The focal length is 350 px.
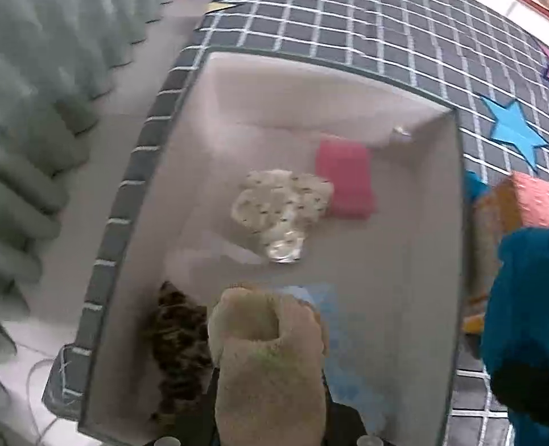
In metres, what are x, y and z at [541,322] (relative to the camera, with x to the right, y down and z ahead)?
(0.099, 0.031, 0.097)

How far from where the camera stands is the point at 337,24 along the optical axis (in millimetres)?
418

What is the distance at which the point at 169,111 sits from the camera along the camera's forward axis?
34.1 cm

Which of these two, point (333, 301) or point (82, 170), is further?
point (82, 170)

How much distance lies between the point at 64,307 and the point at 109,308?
78.4 cm

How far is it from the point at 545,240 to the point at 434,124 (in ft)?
0.667

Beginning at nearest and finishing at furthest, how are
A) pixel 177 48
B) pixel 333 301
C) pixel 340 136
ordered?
pixel 333 301 < pixel 340 136 < pixel 177 48

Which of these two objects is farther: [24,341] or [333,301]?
[24,341]

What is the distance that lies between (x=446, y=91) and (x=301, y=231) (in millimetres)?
298

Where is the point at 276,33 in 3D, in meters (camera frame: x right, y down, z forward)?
(0.003, -0.244, 0.399)

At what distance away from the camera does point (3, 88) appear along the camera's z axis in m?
0.556

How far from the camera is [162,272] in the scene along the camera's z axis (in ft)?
0.832

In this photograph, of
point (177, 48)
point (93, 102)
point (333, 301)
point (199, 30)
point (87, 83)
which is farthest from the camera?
point (177, 48)

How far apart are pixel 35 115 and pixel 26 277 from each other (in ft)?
1.408

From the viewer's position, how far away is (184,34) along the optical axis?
1.177 metres

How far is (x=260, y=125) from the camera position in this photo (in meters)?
0.335

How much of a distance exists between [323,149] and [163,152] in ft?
0.521

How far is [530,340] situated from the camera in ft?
0.322

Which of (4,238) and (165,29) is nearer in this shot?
(4,238)

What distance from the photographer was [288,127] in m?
0.332

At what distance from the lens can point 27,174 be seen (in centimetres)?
70.6

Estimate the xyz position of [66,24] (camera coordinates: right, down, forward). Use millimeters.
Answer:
(-530, -561, 698)

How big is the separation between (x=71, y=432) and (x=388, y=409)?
0.836 m
